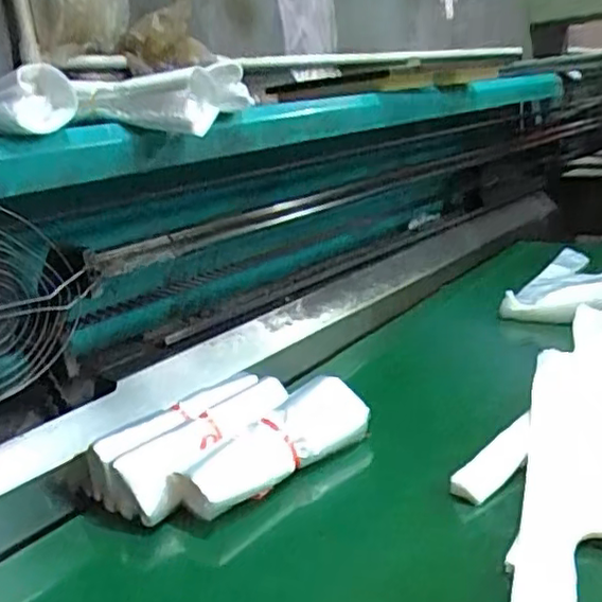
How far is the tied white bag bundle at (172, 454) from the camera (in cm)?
67.6
